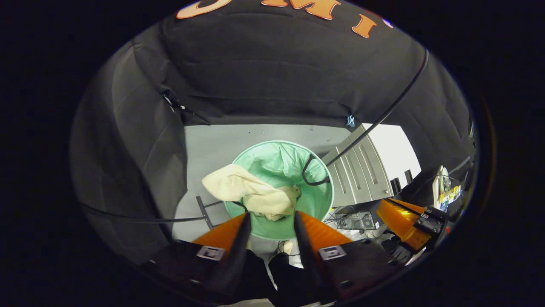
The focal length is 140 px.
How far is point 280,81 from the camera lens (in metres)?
0.710

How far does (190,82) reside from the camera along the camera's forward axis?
2.026 feet

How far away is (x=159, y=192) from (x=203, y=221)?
35.6 centimetres

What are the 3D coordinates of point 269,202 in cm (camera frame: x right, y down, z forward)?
(-1.3, 28.0, 66.5)

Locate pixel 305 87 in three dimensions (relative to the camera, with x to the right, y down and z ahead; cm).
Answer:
(21.5, -49.5, 76.3)

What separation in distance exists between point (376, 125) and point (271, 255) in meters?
0.986

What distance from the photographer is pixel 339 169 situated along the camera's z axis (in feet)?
2.407

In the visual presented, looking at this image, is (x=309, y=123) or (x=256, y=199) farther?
(x=309, y=123)

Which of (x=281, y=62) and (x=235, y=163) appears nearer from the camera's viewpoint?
(x=235, y=163)

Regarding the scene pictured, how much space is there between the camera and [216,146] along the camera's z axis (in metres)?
1.020

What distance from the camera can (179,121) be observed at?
877mm

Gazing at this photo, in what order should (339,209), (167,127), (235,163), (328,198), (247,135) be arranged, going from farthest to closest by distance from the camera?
(247,135)
(339,209)
(167,127)
(235,163)
(328,198)

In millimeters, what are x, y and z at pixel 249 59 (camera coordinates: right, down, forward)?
(-116, -571, 537)

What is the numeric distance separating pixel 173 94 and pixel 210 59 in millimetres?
389

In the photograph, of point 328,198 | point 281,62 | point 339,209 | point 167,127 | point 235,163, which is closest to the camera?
point 328,198

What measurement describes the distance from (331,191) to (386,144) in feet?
1.302

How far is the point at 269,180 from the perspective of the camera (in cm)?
82.5

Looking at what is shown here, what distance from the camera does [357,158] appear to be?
1.900 ft

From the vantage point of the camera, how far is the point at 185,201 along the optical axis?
77.8cm

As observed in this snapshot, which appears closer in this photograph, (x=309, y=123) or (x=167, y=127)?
(x=167, y=127)

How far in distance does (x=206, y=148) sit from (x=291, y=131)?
73.5 cm

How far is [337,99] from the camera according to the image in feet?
2.823

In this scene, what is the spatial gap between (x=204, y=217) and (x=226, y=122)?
32.93 inches
